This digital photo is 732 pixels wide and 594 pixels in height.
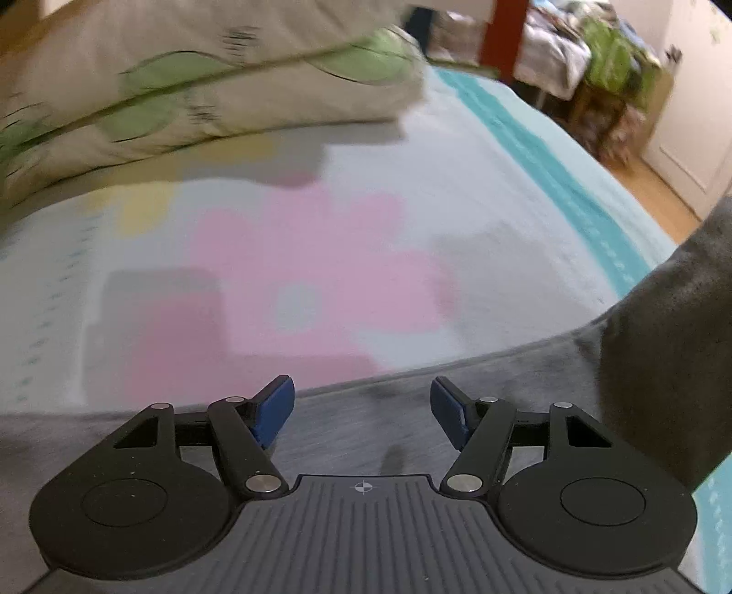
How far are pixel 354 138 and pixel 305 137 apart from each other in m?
0.055

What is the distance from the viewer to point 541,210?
12.08 inches

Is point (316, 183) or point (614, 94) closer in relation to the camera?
point (316, 183)

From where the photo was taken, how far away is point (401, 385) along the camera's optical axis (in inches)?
7.06

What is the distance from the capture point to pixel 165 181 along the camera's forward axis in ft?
0.926

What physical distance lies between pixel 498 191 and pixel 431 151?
93mm

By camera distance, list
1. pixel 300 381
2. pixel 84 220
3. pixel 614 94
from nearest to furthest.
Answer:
pixel 300 381 < pixel 84 220 < pixel 614 94

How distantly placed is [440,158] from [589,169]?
26.8cm

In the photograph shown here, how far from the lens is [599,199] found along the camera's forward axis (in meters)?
0.344

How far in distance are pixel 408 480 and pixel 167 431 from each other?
6.1 centimetres

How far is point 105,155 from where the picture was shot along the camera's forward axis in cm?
27.7

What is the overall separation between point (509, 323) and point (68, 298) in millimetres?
326

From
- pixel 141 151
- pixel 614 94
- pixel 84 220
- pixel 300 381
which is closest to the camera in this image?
pixel 300 381

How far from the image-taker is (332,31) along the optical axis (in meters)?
0.251

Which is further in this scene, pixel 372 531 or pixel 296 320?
pixel 296 320

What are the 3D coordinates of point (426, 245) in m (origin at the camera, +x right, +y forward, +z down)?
(0.049, 0.253, -0.047)

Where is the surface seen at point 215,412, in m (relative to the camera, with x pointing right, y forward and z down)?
(-0.042, 0.090, 0.031)

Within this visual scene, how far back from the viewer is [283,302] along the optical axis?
0.209 metres

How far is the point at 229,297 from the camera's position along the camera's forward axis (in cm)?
20.7

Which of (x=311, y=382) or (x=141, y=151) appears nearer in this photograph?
(x=311, y=382)

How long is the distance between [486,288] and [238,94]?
303 millimetres

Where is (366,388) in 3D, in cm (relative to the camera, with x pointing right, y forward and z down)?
(0.2, 17.8, 4.3)

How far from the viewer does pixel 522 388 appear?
7.13 inches
